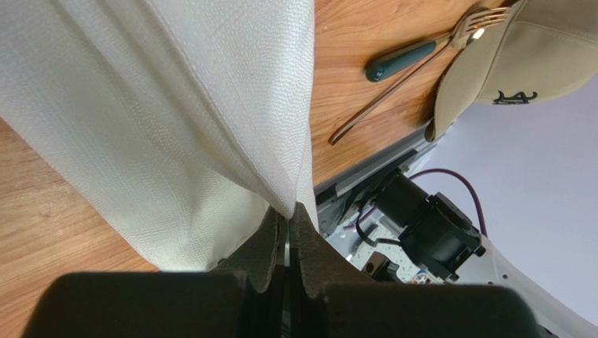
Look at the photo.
Relative to the camera, the spot at (397,234) sits at a depth of 48.3 cm.
The spot at (390,3) and the spot at (37,311) differ in depth, and the closer of them is the spot at (37,311).
Between the spot at (565,239) and the spot at (350,111), the object deeper in the scene is the spot at (565,239).
Between the spot at (588,242) and the spot at (105,90), the object deeper in the scene is the spot at (588,242).
The Euclidean distance from the spot at (565,239) to the spot at (350,111) measures 63.7 cm.
